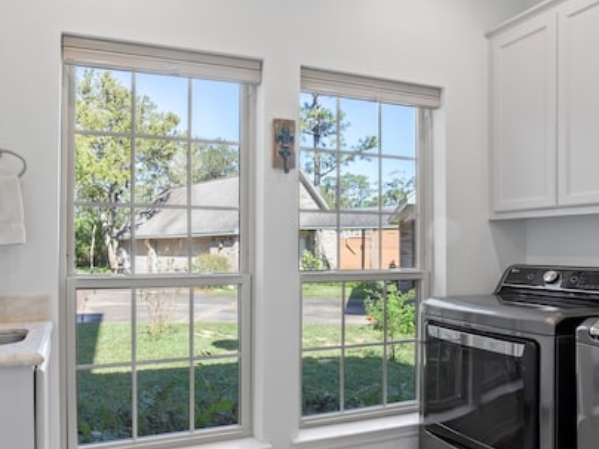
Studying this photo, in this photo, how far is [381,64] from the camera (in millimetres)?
2638

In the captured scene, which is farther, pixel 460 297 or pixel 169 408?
pixel 460 297

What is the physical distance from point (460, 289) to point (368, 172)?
2.76ft

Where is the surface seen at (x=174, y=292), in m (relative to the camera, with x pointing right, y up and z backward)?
(-0.59, -0.32, -2.20)

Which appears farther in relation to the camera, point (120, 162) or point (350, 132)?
point (350, 132)

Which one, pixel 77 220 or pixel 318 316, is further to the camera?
pixel 318 316

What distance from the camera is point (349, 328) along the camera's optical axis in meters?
2.61

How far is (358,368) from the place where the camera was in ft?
8.63

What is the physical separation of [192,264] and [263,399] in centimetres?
73

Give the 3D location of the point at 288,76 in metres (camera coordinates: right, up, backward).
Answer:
(-0.06, 0.71, -2.37)

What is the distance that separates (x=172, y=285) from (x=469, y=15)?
2.25 meters

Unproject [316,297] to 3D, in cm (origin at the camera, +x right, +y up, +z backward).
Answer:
(8, -38, -253)

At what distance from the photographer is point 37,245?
6.03ft

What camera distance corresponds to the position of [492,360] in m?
2.14

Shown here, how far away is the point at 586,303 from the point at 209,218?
1.80m

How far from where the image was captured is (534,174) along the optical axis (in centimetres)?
265

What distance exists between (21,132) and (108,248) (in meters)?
0.59

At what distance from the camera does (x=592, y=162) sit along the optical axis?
240 centimetres

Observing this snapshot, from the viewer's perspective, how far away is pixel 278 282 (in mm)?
2301

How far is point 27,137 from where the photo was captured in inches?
72.6

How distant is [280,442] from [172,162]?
1.43 meters
